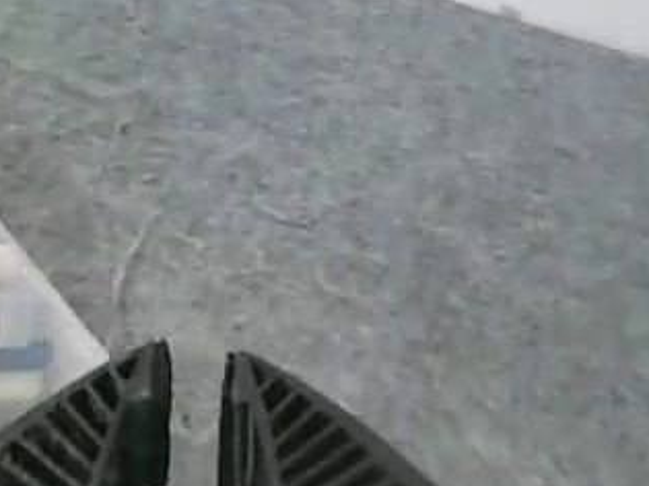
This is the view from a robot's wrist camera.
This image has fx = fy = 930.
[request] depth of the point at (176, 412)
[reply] ~29.1 centimeters
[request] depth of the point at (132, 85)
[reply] ~38.3 centimeters
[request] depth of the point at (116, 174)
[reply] ~35.1 centimeters
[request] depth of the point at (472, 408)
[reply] ~30.8 centimeters
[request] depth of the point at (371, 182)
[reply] ~36.6 centimeters
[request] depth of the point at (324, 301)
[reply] ~32.6 centimeters
